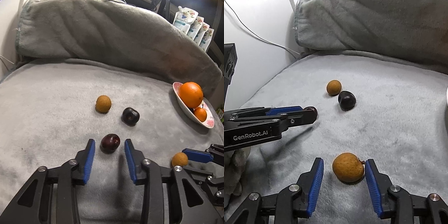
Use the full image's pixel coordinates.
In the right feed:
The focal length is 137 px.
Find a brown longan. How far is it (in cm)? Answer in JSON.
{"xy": [348, 167], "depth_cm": 11.5}
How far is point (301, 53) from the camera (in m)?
0.391
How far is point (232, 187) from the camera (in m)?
0.117
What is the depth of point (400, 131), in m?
0.152
